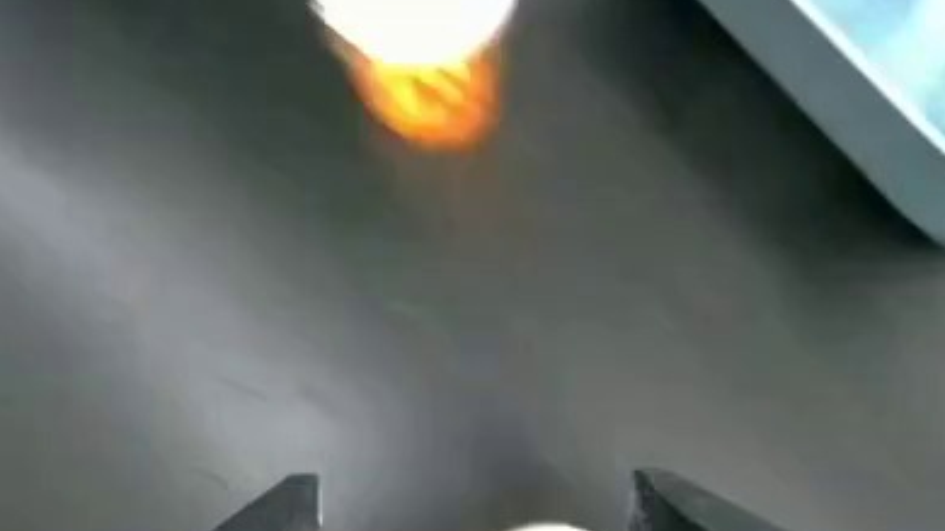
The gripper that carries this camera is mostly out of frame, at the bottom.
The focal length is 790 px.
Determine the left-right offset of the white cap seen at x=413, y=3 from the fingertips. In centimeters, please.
1.1cm to the left
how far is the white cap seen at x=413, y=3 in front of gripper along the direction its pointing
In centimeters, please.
12.2cm
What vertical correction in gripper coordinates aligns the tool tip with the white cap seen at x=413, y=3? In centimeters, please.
7.5cm up
